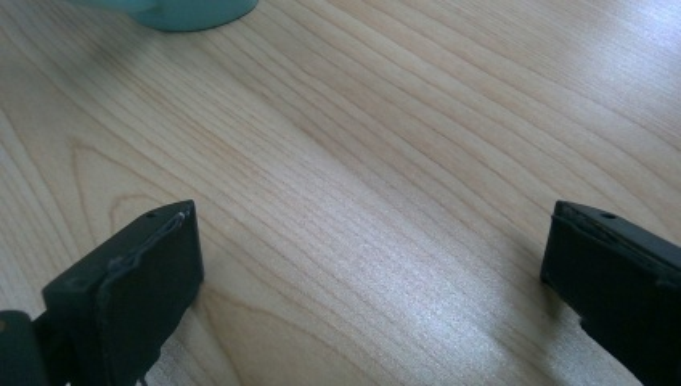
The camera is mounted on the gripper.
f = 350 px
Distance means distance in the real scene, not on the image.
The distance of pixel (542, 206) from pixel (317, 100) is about 0.081 m.
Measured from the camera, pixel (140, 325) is 0.062 m away.
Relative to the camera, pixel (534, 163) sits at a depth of 0.112 m.
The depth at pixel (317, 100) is 0.124 m.
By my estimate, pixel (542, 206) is 0.105 m from the camera.
